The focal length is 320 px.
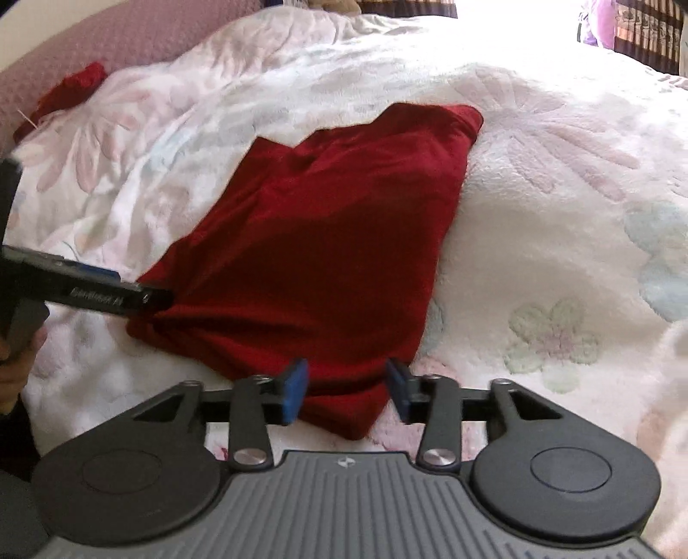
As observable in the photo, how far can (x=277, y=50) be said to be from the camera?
770 millimetres

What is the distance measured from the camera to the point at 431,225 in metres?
0.203

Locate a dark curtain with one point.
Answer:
(644,30)

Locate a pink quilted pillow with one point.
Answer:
[141,39]

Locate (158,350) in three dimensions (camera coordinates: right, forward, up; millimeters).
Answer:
(-147, 211, -47)

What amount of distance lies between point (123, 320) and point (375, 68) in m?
0.599

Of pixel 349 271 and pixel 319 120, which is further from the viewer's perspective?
pixel 319 120

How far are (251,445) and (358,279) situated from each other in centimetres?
14.4

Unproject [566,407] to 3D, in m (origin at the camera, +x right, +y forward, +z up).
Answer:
(0.116, 0.130, -0.063)

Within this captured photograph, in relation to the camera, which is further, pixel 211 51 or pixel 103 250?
pixel 211 51

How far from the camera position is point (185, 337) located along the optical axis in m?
0.204

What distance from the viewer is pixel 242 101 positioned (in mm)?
548

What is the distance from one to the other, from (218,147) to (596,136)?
1.778 ft

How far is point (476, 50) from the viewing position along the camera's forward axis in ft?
1.806

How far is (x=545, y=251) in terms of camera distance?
7.40 inches

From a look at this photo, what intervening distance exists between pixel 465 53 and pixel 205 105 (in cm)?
60.7

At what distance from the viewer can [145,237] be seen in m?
0.323

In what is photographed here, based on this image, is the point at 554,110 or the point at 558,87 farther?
the point at 558,87

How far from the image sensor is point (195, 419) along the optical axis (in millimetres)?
70
